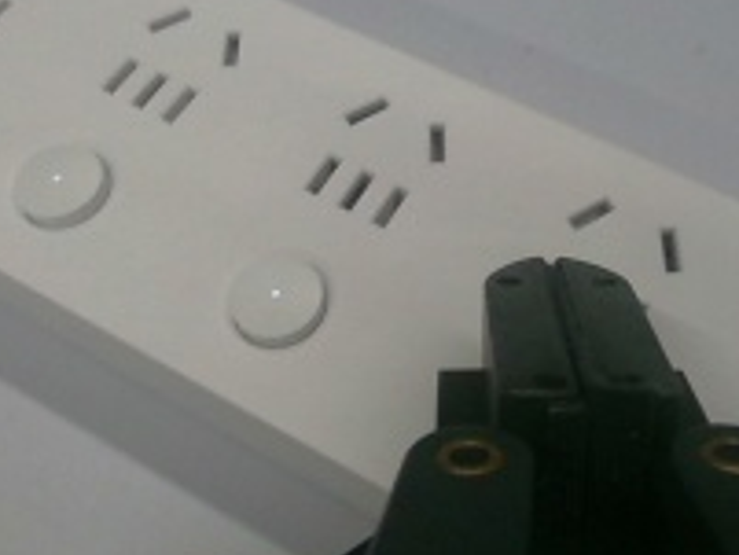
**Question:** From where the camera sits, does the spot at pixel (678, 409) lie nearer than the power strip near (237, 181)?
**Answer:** yes

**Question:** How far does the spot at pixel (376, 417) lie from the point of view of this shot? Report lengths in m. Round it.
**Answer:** 0.12 meters

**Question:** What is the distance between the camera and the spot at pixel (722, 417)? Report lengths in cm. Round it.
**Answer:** 11 centimeters

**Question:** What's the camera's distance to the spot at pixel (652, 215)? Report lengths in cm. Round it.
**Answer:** 13 centimeters

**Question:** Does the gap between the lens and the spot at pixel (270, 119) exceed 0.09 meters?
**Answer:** yes

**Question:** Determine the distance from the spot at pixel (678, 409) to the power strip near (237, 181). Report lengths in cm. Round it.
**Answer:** 9 centimeters

